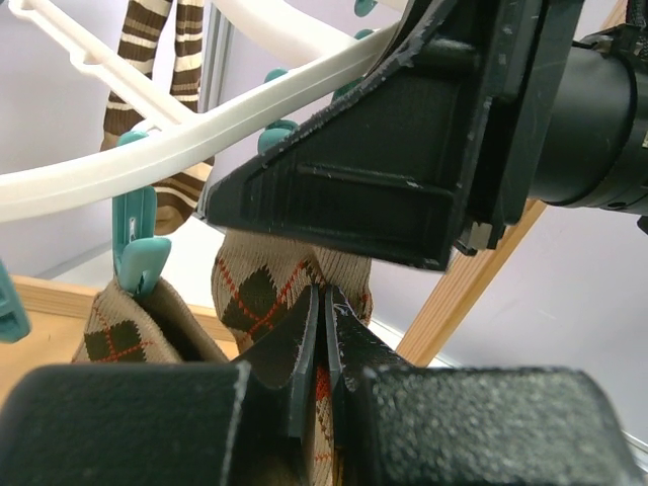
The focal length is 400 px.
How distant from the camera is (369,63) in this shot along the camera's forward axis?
0.145 meters

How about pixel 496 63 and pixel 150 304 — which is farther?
pixel 150 304

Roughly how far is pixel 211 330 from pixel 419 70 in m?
0.528

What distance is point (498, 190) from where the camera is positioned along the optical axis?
11.5 cm

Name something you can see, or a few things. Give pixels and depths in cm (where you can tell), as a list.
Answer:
- ring [122,167]
- sock [258,289]: 16.5 cm

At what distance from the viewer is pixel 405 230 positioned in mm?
121

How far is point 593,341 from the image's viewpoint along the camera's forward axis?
0.642 metres

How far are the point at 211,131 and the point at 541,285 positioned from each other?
2.127ft

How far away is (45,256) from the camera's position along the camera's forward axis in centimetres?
58.7

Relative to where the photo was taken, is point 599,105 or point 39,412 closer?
point 39,412

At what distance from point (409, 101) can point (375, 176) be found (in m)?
0.023

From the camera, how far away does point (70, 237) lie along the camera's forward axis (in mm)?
612

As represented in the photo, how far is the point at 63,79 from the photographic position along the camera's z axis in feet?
1.612

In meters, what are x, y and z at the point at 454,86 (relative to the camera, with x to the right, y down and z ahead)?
(0.036, -0.046, 0.112)

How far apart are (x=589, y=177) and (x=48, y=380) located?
0.156 meters

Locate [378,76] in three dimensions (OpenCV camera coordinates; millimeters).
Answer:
(14, -48, 111)

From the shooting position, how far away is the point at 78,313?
21.48 inches
